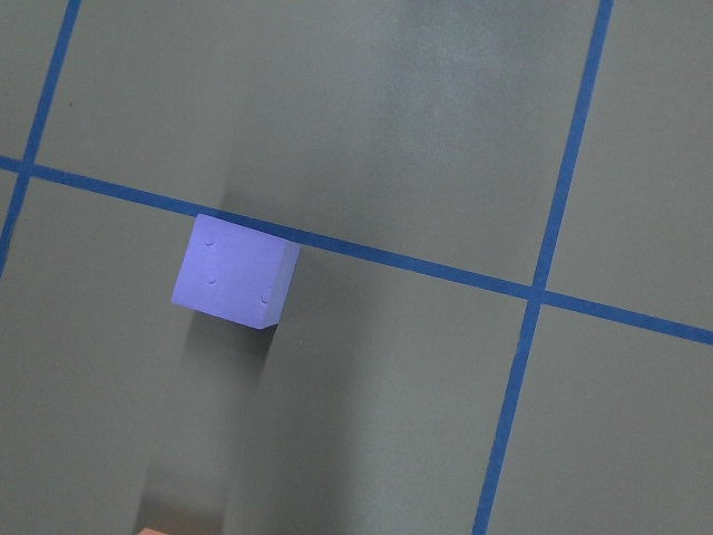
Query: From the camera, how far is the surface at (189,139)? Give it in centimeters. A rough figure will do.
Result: About 40 cm
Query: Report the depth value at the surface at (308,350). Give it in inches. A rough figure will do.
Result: About 15 in
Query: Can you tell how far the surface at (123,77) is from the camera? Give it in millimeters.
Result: About 400 mm
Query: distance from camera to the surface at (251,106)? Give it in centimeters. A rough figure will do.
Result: About 40 cm
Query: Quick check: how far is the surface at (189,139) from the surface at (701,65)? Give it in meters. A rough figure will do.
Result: About 0.39 m
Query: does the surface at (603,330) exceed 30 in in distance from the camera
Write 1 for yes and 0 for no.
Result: 0
